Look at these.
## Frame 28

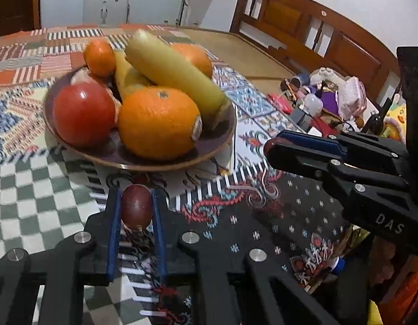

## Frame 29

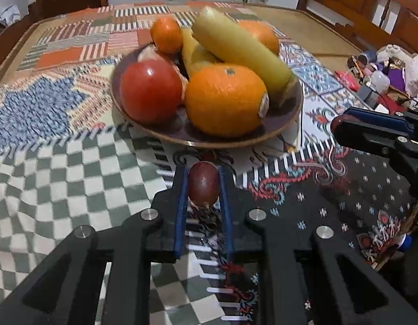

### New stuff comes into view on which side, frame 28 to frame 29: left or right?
left

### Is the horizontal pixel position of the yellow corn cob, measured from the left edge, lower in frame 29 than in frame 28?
no

